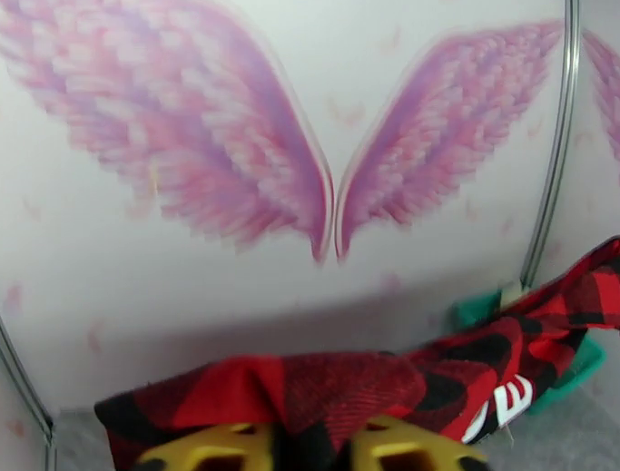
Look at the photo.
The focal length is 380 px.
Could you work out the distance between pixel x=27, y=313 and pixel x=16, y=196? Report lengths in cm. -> Approx. 19.8 cm.
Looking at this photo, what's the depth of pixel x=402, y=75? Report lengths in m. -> Approx. 0.553 m.
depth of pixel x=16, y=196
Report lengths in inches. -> Approx. 16.0 in.
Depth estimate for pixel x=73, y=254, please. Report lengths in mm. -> Approx. 475 mm.
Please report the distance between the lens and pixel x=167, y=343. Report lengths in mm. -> Approx. 596 mm.
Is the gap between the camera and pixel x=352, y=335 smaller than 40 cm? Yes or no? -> No.
